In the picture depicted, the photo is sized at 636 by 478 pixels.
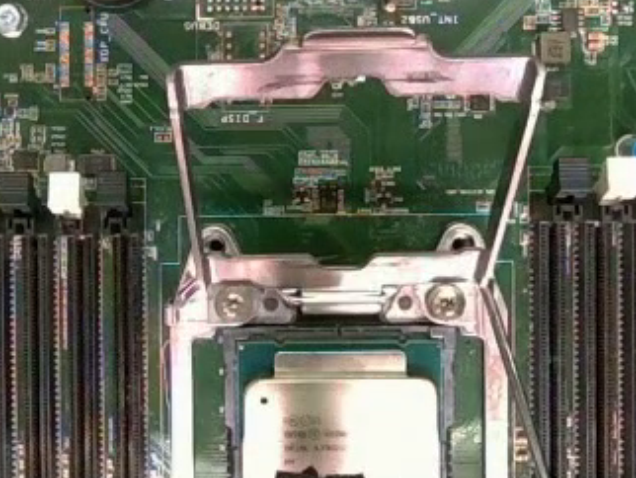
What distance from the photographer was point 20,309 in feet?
0.570

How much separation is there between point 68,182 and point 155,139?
2.6cm

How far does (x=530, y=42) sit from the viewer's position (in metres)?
0.178

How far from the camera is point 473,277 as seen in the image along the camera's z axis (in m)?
0.176

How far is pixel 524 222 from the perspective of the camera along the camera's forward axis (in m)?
0.179

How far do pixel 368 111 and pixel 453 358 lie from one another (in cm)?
5.8

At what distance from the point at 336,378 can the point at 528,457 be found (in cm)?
4.8

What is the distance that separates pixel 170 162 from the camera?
0.577 feet

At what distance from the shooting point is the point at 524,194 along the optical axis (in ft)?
0.587

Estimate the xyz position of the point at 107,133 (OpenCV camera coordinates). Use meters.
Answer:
(-0.048, -0.024, 0.175)

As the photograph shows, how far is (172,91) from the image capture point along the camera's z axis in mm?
121

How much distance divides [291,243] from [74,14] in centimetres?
7.2

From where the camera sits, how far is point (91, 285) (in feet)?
0.570

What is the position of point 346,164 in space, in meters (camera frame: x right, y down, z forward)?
(0.006, -0.017, 0.177)
